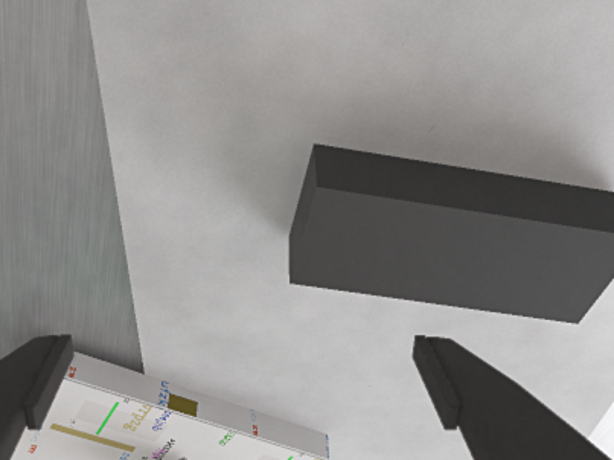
1. The block near (456, 235) and the book near (156, 430): which one is nearer to the camera?
Between the block near (456, 235) and the book near (156, 430), the lens is nearest to the block.
2. Which lies at a shorter distance from the camera: the point at (503, 96) or the point at (358, 370)?
Comparing how far the point at (503, 96) and the point at (358, 370) are from the camera, the nearer is the point at (503, 96).
3. How far back from the lens is the point at (456, 154)?
The depth of the point at (456, 154) is 238 mm.
4. How far back from the lens is the point at (268, 111)?
The range from the camera to the point at (268, 111) is 223 mm.
5. Please report the distance between the lens and the point at (576, 87).
The camera's distance to the point at (576, 87) comes out to 223 mm.
6. how far away is the point at (313, 87) from the camera in this shot
The estimated depth of the point at (313, 87) from the camera is 218 mm.
7. What is the Euclidean distance between the point at (150, 95) and the book near (156, 430)?
The real-world distance between the point at (150, 95) and the book near (156, 430) is approximately 188 mm.
